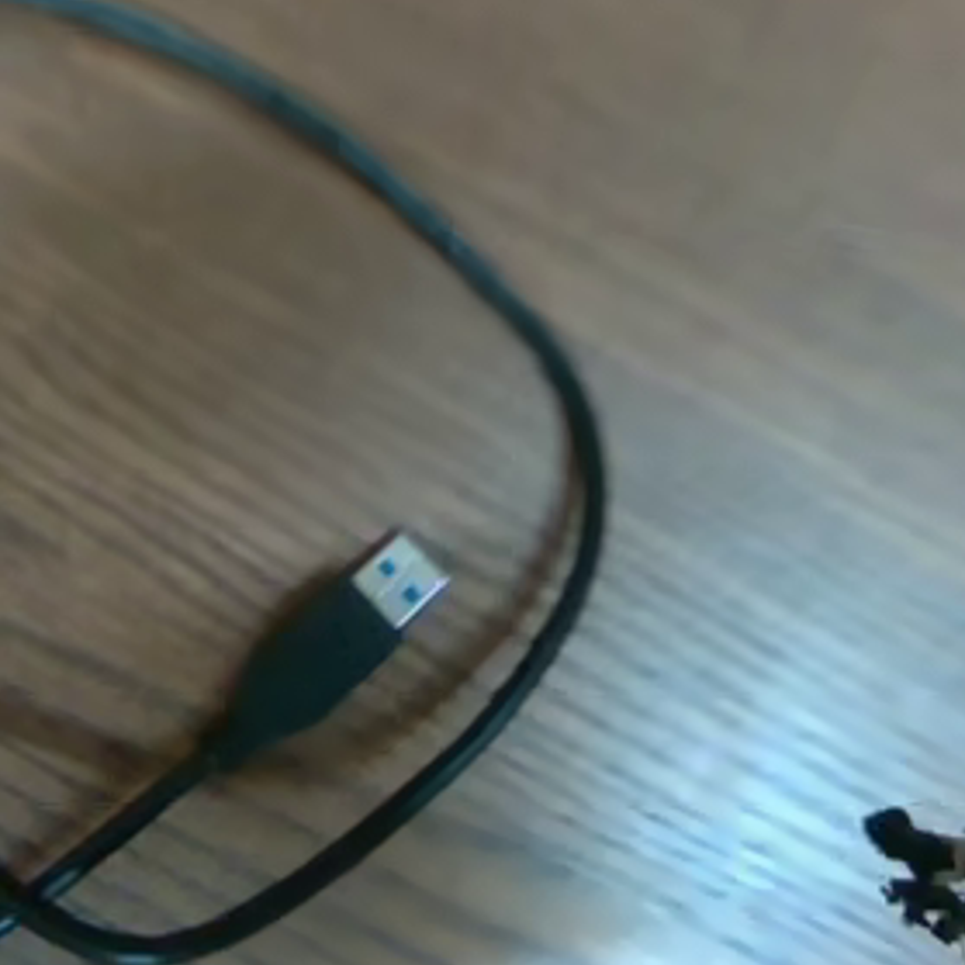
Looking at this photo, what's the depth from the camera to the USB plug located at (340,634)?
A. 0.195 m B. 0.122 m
A. 0.195 m

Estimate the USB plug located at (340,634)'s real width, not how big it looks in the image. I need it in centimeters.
1.7 cm

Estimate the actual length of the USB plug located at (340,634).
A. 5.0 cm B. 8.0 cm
A. 5.0 cm

